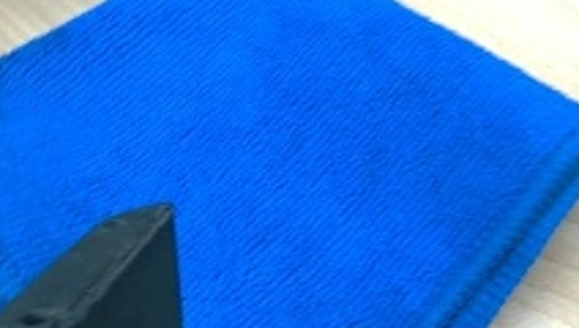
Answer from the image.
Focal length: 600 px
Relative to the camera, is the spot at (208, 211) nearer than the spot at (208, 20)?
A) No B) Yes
B) Yes
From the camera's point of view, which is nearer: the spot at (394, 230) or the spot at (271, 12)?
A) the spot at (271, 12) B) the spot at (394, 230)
B) the spot at (394, 230)
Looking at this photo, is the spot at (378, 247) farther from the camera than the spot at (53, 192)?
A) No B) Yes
A) No
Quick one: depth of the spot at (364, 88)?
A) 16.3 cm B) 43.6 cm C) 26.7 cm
A) 16.3 cm
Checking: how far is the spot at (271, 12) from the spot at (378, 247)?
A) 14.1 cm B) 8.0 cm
B) 8.0 cm
